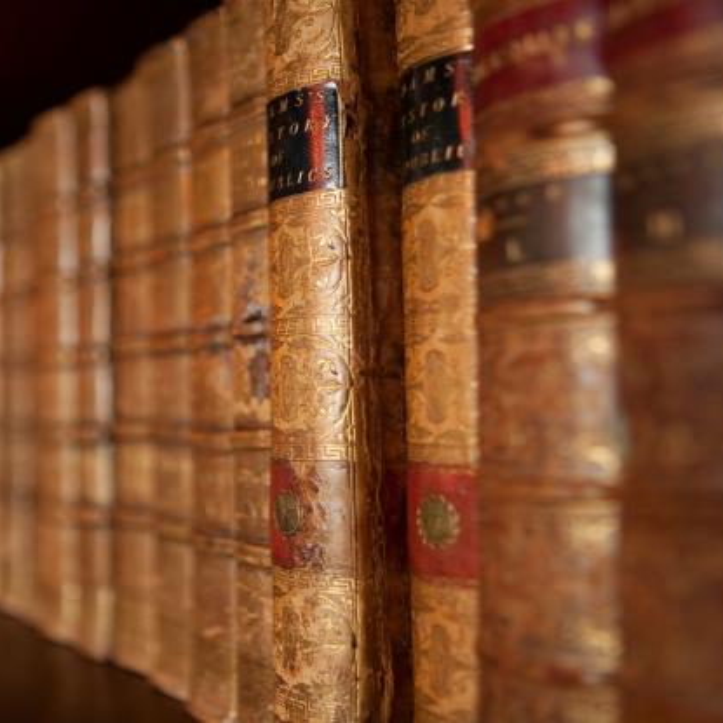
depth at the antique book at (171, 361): 14.3 inches
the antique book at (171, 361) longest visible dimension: 8.5 inches
